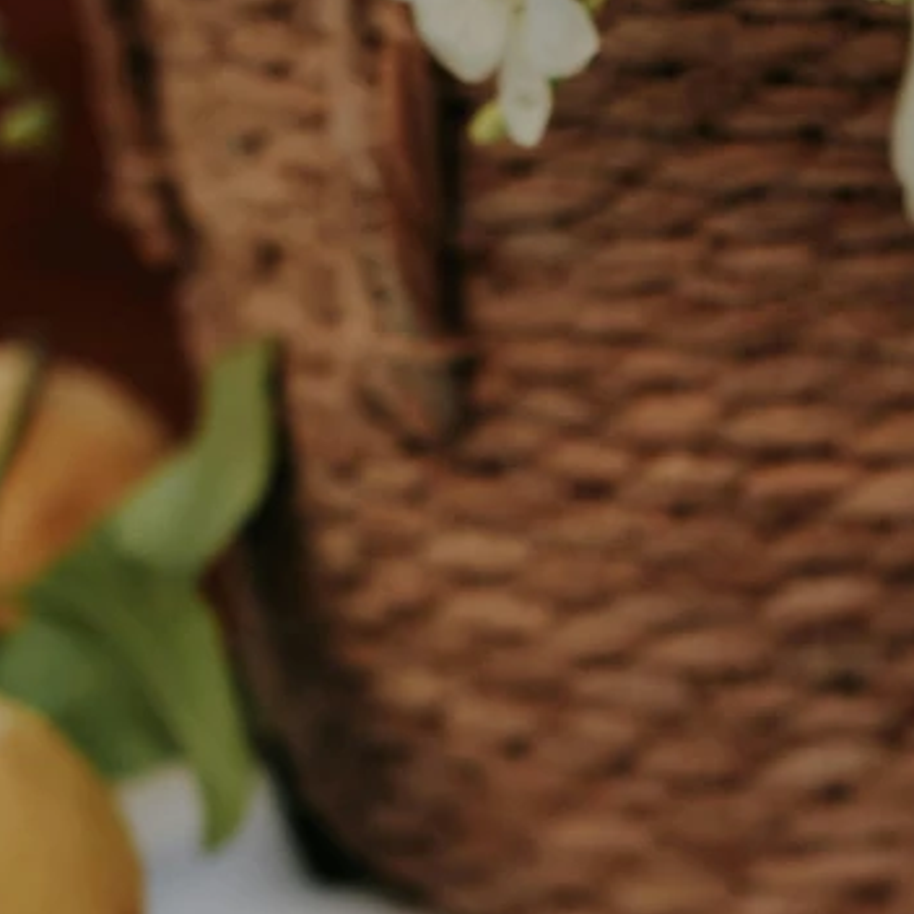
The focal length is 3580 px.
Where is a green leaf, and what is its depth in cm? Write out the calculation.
Position in the image: (159, 660)
Edges: (76, 546), (247, 795)
Span in pixels = sqrt((247 - 76)**2 + (795 - 546)**2) = 302 px
Physical span ~ 6.4 cm
Depth = focal length * physical span / span in pixels = 3580 * 6.4 / 302 = 75.9 cm
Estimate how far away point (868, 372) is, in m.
0.631
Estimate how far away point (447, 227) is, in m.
0.647
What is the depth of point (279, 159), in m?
0.682
